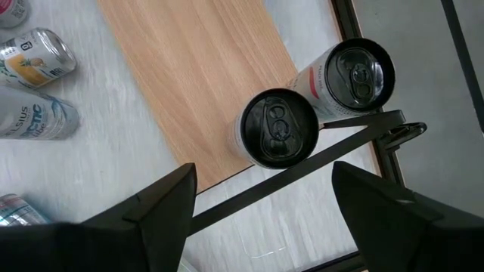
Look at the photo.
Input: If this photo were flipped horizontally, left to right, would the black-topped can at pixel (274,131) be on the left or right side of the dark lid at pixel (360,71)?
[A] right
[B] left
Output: A
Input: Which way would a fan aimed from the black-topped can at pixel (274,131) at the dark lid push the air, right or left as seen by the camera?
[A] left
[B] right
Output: B
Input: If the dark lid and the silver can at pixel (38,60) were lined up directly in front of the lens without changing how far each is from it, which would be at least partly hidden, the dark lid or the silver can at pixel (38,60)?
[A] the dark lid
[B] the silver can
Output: B
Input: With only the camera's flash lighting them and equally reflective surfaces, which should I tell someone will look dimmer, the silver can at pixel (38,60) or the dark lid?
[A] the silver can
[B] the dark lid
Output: A
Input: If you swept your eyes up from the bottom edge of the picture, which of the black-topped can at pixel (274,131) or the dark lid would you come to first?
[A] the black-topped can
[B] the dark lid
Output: A
